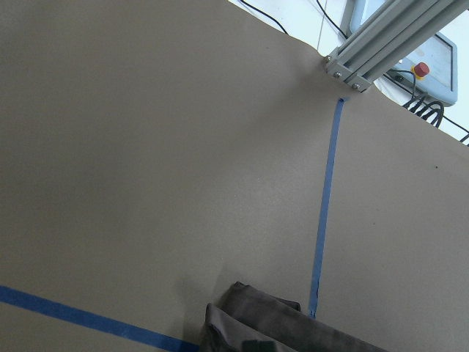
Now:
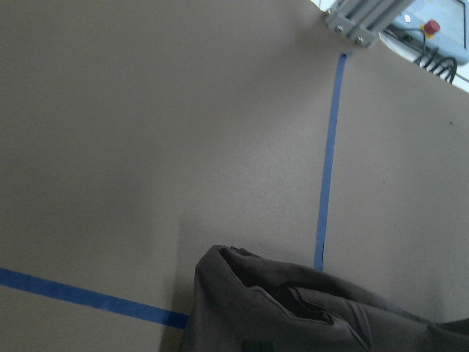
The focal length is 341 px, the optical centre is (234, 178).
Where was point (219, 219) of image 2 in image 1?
[226, 254]
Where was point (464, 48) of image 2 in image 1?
[451, 90]
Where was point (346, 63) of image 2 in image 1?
[343, 107]
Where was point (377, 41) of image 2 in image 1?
[372, 87]
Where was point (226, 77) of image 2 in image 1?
[235, 121]
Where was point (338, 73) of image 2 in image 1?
[336, 118]
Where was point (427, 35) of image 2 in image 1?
[417, 77]
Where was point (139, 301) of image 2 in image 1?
[154, 329]
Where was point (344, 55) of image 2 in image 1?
[342, 100]
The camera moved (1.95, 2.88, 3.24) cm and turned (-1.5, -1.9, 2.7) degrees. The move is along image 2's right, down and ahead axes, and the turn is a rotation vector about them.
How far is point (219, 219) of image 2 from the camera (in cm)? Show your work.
Match in image 1: (226, 254)
Lens distortion: small
Corrected for the turn = (226, 254) rotated by (1.5, 1.9, -2.7) degrees = (241, 245)
Disparity in y = 245 - 219 = 26 px
Pixels from centre = 245 - 178 = 67 px
Depth = (focal length × move down - pixels from centre × move ahead) / disparity = (341 × 2.88 - 67 × 3.24) / 26 = (982.08 - 217.08) / 26 = 765 / 26 = 29.4 cm
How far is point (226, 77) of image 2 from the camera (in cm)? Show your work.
Match in image 1: (235, 121)
Lens distortion: small
Corrected for the turn = (235, 121) rotated by (1.5, 1.9, -2.7) degrees = (243, 112)
Disparity in y = 112 - 77 = 35 px
Pixels from centre = 112 - 178 = -66 px
Depth = (focal length × move down - pixels from centre × move ahead) / disparity = (341 × 2.88 - (-66) × 3.24) / 35 = (982.08 - (-213.84)) / 35 = 1195.92 / 35 = 34.2 cm
